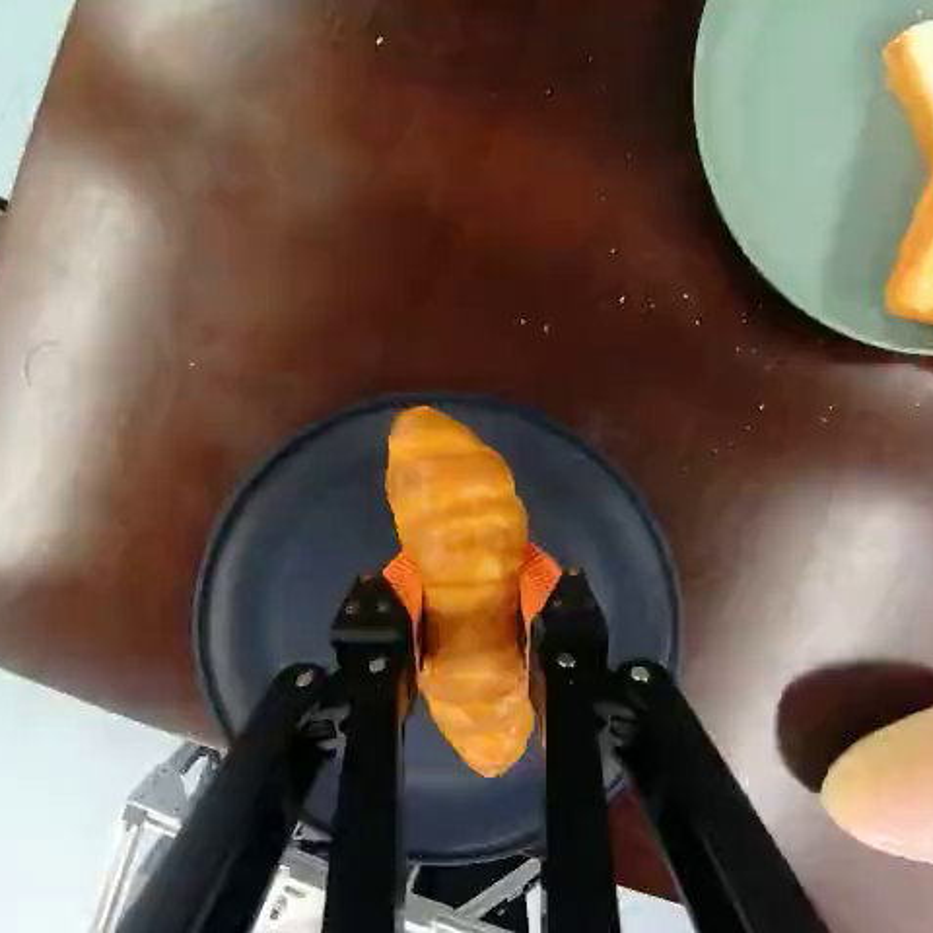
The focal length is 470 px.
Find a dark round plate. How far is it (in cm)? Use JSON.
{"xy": [308, 523], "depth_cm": 24.5}
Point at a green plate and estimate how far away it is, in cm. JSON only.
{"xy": [813, 164], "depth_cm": 23.2}
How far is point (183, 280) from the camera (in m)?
0.242
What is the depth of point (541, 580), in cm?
15.8
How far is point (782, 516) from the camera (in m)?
0.256
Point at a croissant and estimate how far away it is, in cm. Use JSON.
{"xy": [459, 516], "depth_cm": 15.1}
